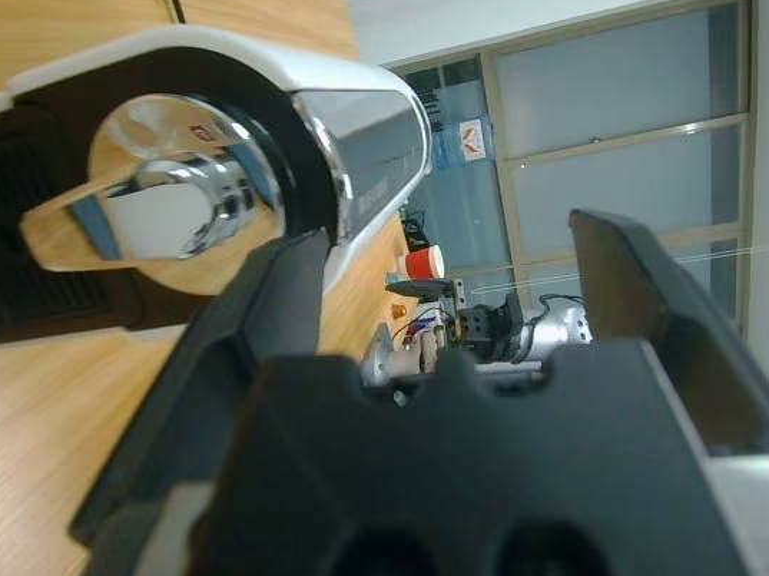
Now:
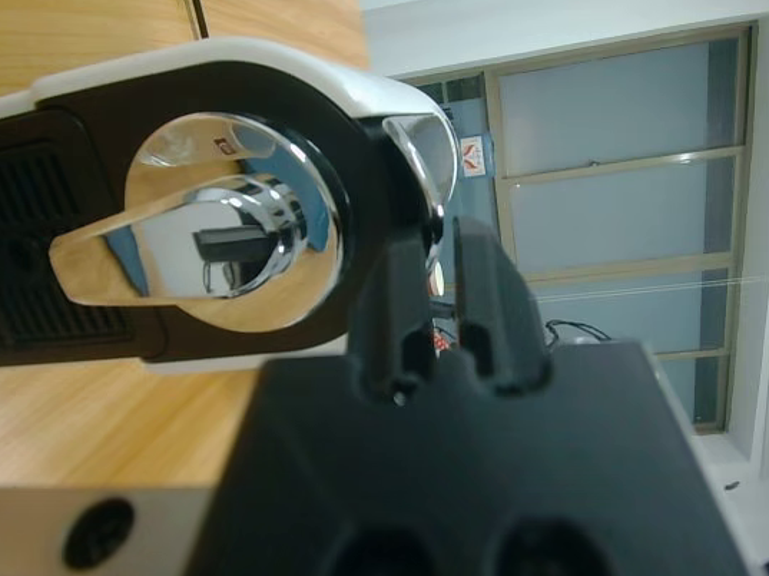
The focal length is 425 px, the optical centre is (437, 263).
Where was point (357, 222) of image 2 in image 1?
[300, 193]
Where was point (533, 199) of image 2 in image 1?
[536, 180]
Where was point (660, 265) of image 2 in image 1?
[668, 240]
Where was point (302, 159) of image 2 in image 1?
[243, 134]
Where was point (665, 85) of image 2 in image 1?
[664, 55]
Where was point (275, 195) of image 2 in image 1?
[221, 168]
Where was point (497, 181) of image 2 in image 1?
[499, 163]
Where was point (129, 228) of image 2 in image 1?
[91, 199]
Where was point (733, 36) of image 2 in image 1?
[733, 1]
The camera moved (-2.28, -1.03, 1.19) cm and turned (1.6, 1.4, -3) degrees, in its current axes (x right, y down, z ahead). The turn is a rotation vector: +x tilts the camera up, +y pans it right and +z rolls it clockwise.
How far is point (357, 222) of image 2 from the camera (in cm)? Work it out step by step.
In image 1: (300, 193)
Lens distortion: small
Corrected for the turn = (300, 193) rotated by (-1.6, -1.4, 3) degrees = (293, 197)
Disparity in x = 293 - 357 = -64 px
Pixels from centre = 293 - 437 = -144 px
Depth = (focal length * move right - pixels from centre * move ahead) / disparity = (425 * (-2.28) - (-144) * 1.19) / (-64) = (-969 - (-171.36)) / (-64) = -797.64 / (-64) = 12.5 cm
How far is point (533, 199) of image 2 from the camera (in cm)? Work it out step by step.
In image 1: (536, 180)
Lens distortion: small
Corrected for the turn = (536, 180) rotated by (-1.6, -1.4, 3) degrees = (529, 198)
Disparity in x = 529 - 533 = -4 px, too small to triangulate
Depth ≈ 243.8 cm
